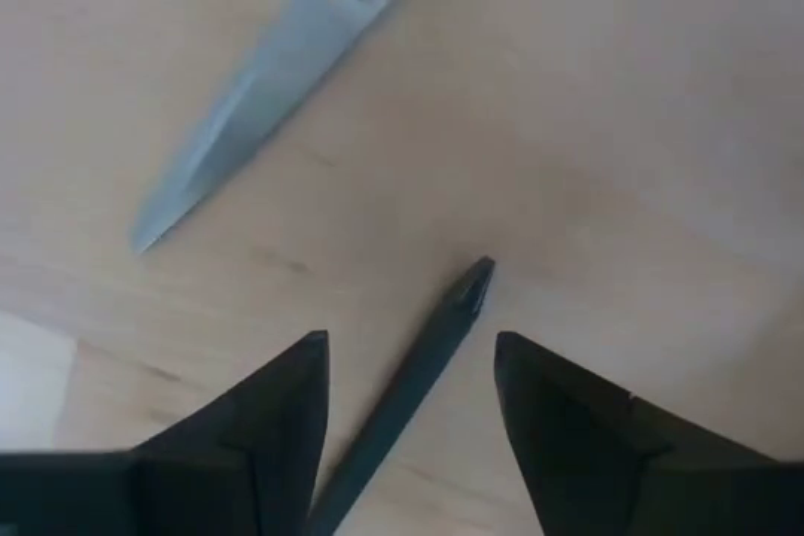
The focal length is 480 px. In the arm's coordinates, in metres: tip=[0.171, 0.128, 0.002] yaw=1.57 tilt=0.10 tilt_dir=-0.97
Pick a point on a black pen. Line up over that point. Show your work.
Black pen: at (413, 371)
Where the gripper would land: (419, 316)
Gap right in the picture ≈ -0.001 m
Gap up in the picture ≈ -0.013 m
Picture right, in the arm's axes = (cos(yaw), sin(yaw)) = (cos(1.57), sin(1.57)) = (0.001, 1.000)
Picture up, in the arm's axes = (-sin(yaw), cos(yaw)) = (-1.000, 0.001)
Move = gap right · picture right + gap up · picture up = -0.001 · (0.001, 1.000) + (-0.013) · (-1.000, 0.001) = (0.013, -0.001) m
New position = tip + move = (0.171, 0.128) + (0.013, -0.001) = (0.184, 0.127) m
Distance to move = √(0.013² + (-0.001)²) = 0.013 m
Lined up already (within 0.02 m)? 0.013 < 0.02, so yes
